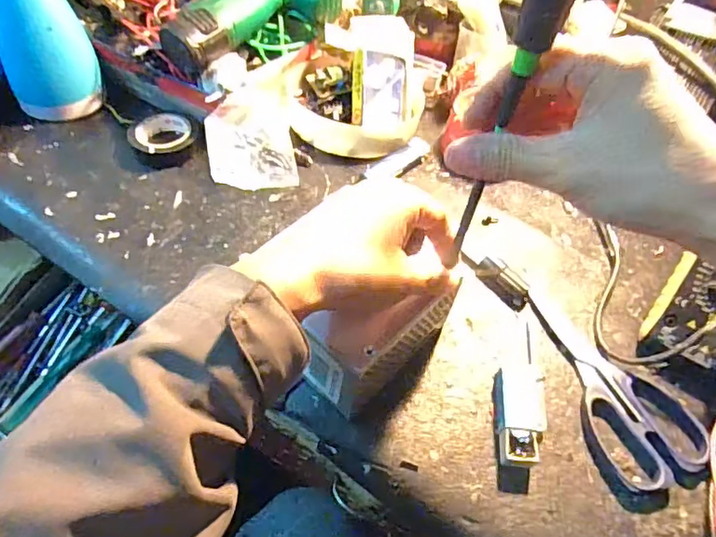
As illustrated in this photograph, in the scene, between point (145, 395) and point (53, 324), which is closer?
point (145, 395)

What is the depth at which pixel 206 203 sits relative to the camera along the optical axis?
0.488 metres

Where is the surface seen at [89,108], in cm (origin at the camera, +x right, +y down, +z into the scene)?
(-26.7, -16.0, 54.6)

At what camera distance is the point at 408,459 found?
1.203 feet

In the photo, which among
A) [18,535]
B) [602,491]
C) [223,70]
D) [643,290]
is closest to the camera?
[18,535]

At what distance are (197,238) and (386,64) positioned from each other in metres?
0.241

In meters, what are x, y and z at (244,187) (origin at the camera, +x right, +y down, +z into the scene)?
(-0.103, -0.074, 0.499)

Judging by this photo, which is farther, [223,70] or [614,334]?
[223,70]

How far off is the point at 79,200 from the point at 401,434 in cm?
34.6

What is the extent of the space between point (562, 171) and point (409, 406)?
21.3cm

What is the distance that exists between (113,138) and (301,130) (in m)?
0.182

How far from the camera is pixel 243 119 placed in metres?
0.521

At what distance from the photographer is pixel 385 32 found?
21.46 inches

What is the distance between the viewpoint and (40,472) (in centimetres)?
19.2

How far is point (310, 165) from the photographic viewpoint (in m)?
0.524

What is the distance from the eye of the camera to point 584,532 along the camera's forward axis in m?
0.345

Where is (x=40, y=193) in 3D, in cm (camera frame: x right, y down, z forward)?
(-28.2, -6.7, 48.7)

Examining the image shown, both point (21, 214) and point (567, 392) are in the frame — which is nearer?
point (567, 392)

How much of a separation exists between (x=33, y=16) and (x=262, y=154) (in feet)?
0.738

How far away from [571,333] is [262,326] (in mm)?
286

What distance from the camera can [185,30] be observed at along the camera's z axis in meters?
0.480

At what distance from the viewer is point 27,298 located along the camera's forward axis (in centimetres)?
52.5

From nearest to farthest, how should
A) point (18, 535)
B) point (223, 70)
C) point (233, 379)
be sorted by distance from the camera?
point (18, 535)
point (233, 379)
point (223, 70)
